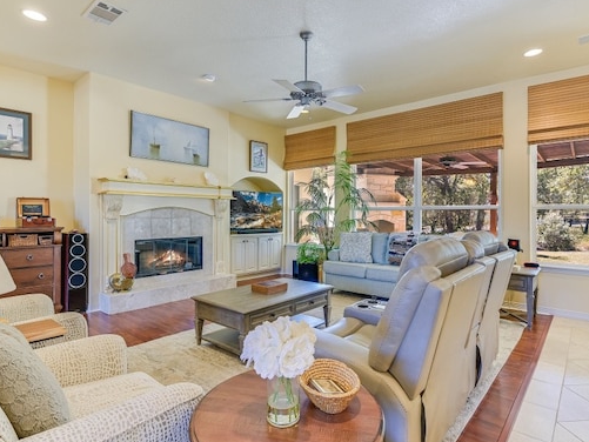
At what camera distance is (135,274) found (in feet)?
15.8

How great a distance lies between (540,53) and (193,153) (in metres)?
4.68

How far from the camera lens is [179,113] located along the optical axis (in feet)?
17.6

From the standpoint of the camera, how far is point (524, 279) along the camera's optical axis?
3.76 meters

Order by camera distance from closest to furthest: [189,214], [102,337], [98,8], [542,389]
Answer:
[102,337] < [542,389] < [98,8] < [189,214]

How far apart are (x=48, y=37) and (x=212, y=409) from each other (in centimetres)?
402

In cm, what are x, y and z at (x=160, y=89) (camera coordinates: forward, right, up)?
(504, -191, 188)

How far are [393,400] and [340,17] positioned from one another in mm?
2965

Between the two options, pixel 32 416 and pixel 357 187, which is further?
pixel 357 187

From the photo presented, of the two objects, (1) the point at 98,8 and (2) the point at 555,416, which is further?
(1) the point at 98,8

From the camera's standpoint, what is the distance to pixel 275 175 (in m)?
7.04

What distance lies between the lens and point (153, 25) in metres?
3.26

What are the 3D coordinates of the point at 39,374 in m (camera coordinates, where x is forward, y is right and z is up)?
(1.11, -0.78, -0.47)

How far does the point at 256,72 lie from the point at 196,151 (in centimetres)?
183

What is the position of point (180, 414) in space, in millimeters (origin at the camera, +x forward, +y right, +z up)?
(1176, -373, -634)

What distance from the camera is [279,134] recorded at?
707cm

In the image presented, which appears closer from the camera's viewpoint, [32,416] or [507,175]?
[32,416]

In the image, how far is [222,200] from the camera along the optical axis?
581 centimetres

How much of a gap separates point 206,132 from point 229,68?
5.46 ft

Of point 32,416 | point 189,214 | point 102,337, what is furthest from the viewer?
point 189,214

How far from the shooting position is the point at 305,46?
357 centimetres

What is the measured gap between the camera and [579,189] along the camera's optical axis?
163 inches

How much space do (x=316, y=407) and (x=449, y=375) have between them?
37.8 inches
